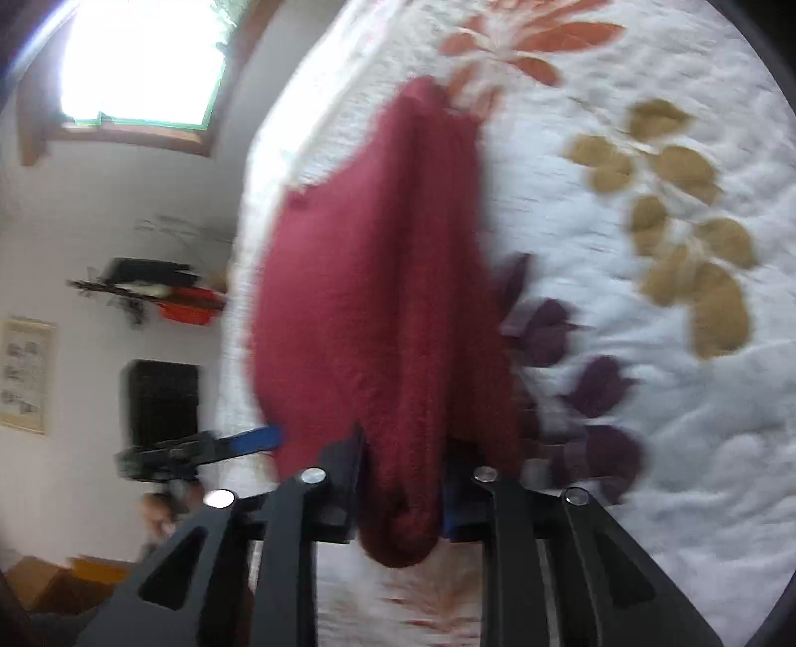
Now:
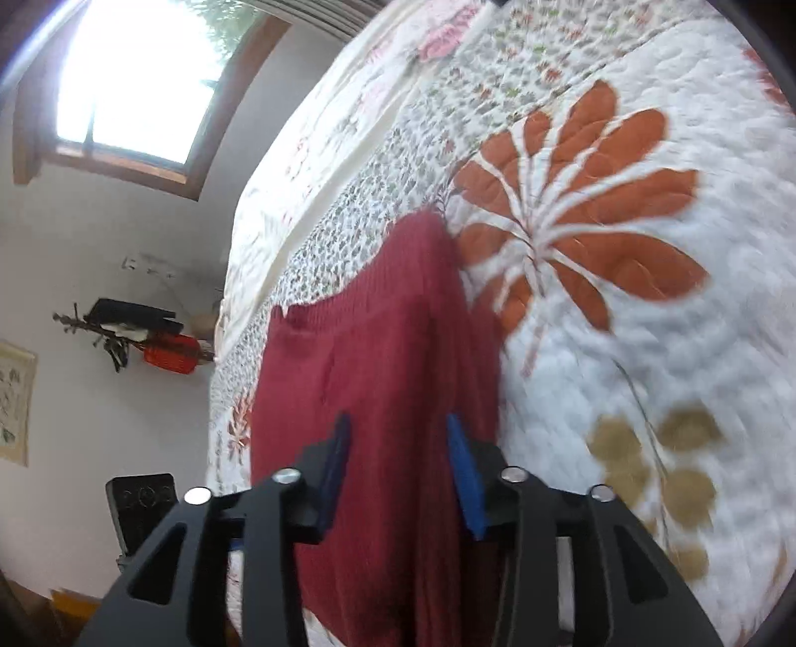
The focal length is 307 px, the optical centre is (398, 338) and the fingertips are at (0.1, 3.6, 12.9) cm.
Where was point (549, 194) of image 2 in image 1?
[511, 25]
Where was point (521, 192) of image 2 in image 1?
[491, 35]
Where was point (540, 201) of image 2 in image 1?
[505, 34]
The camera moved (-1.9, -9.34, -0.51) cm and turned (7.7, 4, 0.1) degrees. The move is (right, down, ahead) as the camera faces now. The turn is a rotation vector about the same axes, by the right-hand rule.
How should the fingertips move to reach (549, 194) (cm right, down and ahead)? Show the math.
In image 1: (511, 25)
Lens distortion: too large to triangulate
Depth ≈ 13.0 cm
Right of the camera ≈ 7.7 cm
Down from the camera ≈ -7.3 cm
Offset = (right, down, depth) - fingertips = (7.7, -7.3, 13.0) - (0.1, 3.6, 12.9) = (7.6, -10.9, 0.1) cm
Would closing now pinch that exact spot? no
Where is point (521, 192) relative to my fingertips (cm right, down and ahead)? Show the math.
In image 1: (491, 35)
Lens distortion: too large to triangulate
Depth ≈ 14.6 cm
Right of the camera ≈ 6.8 cm
Down from the camera ≈ -8.1 cm
Offset = (right, down, depth) - fingertips = (6.8, -8.1, 14.6) - (0.1, 3.6, 12.9) = (6.7, -11.7, 1.7) cm
Would closing now pinch that exact spot? no
